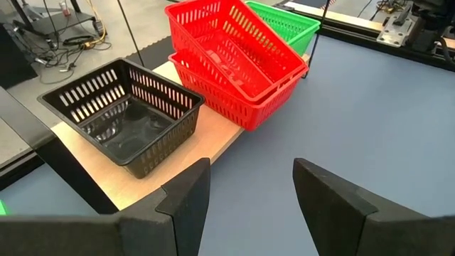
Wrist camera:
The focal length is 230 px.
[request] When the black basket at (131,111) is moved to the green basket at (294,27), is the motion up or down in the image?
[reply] Up.
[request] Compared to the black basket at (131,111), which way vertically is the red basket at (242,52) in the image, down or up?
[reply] Up.
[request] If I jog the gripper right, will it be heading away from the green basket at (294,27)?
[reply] No.
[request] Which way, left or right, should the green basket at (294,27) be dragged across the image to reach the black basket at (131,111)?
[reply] Left.
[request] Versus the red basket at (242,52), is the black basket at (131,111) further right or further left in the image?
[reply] Left.
